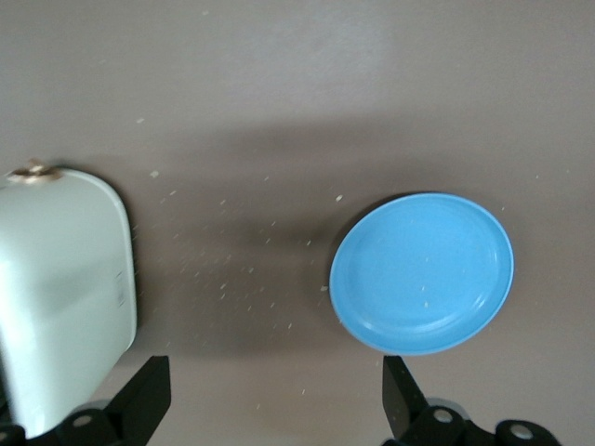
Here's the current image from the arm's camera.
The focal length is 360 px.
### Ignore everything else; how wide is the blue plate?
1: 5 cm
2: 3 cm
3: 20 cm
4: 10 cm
3: 20 cm

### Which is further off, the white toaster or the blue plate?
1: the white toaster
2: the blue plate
2: the blue plate

